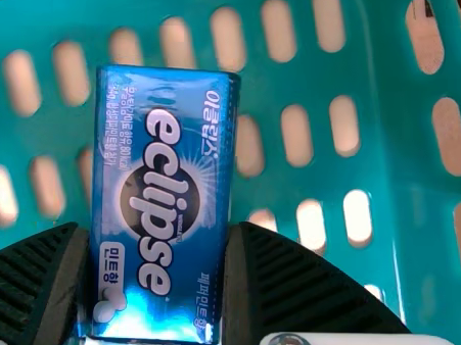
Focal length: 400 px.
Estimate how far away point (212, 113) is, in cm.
10.7
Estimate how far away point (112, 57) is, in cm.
14.0
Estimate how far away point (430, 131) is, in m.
0.12
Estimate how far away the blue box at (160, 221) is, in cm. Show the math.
Actual span ≈ 7.6 cm
Endpoints: (153, 340), (169, 70)
Apparent span = √((169 - 153)² + (340 - 70)²) = 270 px
Depth = focal length · actual span / apparent span = 400 · 7.6 / 270 = 11.3 cm
